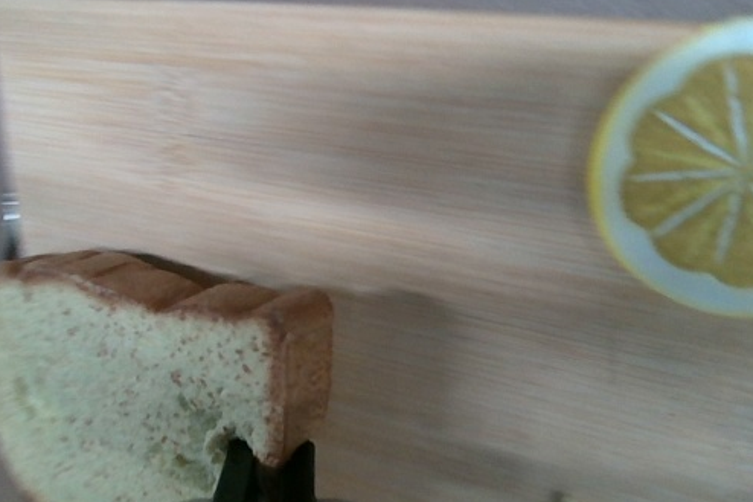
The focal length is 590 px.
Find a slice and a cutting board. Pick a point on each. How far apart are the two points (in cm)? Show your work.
Slice: at (692, 164), depth ≈ 11.8 cm
Cutting board: at (387, 159), depth ≈ 14.7 cm
Offset in the image plane ≈ 5.8 cm
Depth offset = 14.7 - 11.8 = 2.9 cm
Distance = sqrt(offset in the image plane^2 + depth offset^2) = sqrt(5.8^2 + 2.9^2) = 6.5 cm
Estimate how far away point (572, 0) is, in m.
0.13
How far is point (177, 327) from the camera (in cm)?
14.8
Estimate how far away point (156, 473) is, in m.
0.17
